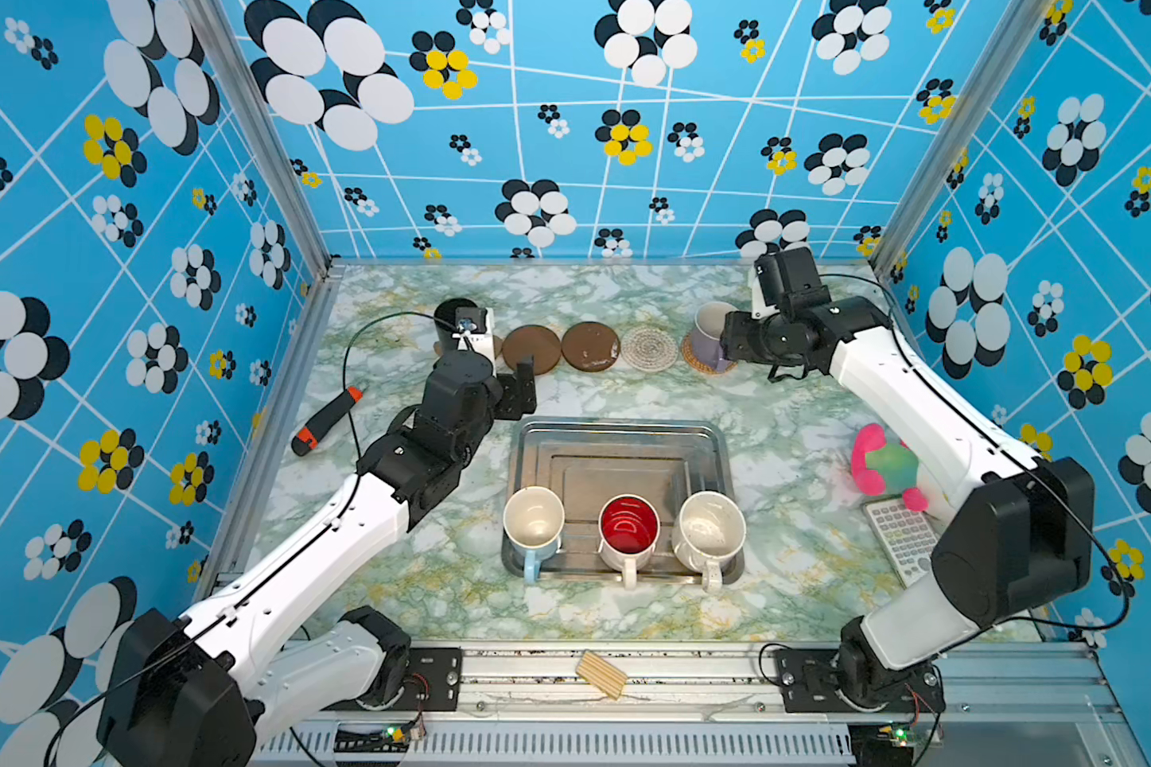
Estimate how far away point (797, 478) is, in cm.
92.9
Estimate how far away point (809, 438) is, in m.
0.972
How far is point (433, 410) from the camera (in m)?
0.583
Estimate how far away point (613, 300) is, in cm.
117.1
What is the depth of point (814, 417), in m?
1.004
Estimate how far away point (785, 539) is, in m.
0.871
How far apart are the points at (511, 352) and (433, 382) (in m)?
0.508
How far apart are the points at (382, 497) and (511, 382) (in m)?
0.213
